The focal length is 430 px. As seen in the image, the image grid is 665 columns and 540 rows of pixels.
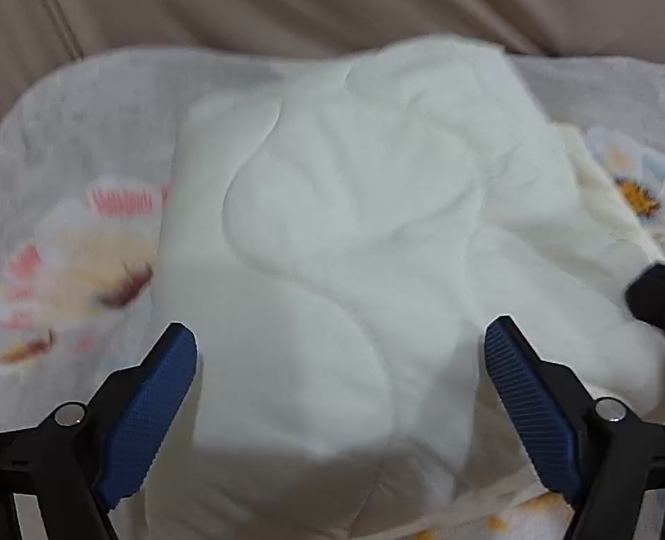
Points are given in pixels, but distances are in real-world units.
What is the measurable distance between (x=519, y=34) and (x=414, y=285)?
20.17 inches

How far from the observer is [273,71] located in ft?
1.572

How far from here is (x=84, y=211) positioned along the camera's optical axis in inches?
13.56

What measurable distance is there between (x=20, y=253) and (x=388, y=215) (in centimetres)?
33.8

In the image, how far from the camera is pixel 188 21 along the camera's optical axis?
17.34 inches

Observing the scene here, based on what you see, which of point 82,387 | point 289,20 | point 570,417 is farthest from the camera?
point 289,20

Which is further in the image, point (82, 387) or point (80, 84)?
point (80, 84)

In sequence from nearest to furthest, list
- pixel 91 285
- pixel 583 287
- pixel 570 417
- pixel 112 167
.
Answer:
pixel 570 417 → pixel 583 287 → pixel 91 285 → pixel 112 167

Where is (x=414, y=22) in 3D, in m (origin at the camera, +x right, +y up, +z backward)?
(0.101, 0.298, -0.461)

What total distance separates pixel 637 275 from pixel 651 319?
0.064 feet

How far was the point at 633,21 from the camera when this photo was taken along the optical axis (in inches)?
17.57

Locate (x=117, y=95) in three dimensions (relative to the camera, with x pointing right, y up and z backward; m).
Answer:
(-0.242, 0.186, -0.412)

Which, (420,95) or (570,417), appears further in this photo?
(420,95)

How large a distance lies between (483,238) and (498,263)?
0.012 meters

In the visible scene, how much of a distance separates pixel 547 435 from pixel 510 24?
1.835ft

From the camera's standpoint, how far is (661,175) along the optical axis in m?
0.345

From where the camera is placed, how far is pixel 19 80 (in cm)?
44.8

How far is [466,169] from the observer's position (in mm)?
175

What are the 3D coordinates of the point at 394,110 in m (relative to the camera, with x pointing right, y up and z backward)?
(0.030, 0.076, -0.196)

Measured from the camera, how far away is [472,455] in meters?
0.122

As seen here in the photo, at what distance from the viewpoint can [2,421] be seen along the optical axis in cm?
21.2

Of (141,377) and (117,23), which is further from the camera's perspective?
(117,23)

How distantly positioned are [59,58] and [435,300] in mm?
576
